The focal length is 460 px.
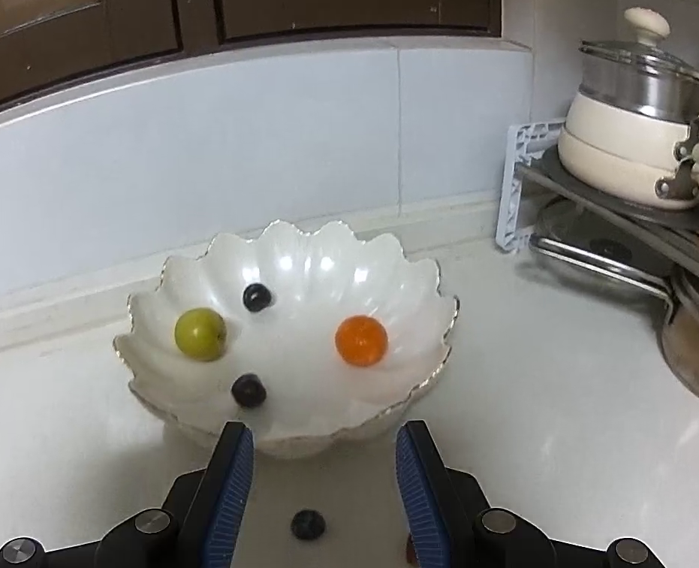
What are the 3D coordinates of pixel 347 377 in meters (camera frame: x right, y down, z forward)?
(-0.001, 0.079, 0.388)

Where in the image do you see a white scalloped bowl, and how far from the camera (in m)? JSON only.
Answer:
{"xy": [287, 240], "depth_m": 0.488}

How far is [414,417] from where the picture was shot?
0.36 m

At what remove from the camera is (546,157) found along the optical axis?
1.567ft

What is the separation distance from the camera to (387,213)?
21.50 inches

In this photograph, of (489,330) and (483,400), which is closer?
(483,400)

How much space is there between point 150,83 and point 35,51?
0.16 m

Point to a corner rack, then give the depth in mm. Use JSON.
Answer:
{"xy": [685, 237], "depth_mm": 340}

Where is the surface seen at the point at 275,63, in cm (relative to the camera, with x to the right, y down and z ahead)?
(-7.0, -21.5, 41.1)

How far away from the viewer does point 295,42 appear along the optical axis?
46.2cm

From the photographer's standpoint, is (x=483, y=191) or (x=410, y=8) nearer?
(x=410, y=8)

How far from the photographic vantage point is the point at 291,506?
296 mm

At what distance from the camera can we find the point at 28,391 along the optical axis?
38.2 centimetres

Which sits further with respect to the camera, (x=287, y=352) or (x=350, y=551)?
(x=287, y=352)

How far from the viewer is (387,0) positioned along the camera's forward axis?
469mm

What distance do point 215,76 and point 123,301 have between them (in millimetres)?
260

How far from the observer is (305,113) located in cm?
45.0

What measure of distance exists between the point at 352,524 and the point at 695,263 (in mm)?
344

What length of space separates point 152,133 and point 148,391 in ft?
0.82
